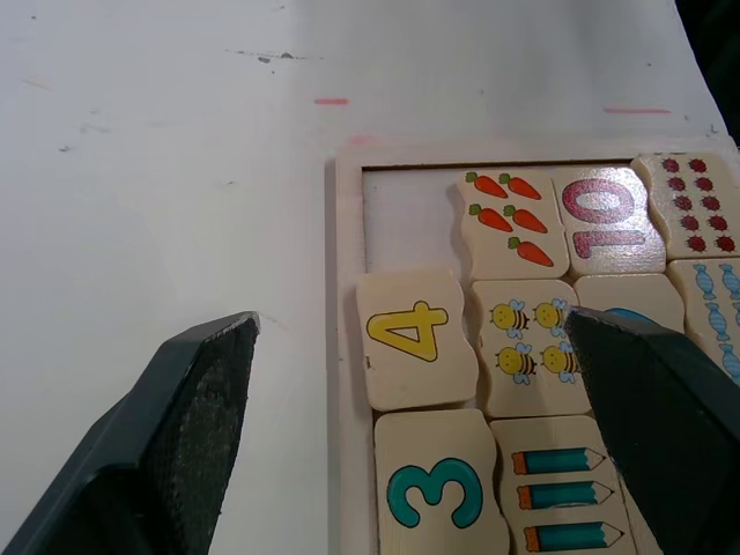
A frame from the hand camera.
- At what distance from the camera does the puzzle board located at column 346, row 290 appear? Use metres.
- Somewhere near 0.130 m.
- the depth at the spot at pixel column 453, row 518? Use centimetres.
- About 10.4 cm.
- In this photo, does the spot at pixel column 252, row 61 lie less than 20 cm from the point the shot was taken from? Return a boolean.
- true
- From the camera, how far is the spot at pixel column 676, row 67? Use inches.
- Its depth is about 6.6 in.
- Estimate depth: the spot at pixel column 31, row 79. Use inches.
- Looks like 6.5 in.
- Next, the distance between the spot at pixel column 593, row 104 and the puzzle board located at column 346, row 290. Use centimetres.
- I'd say 11.3 cm.
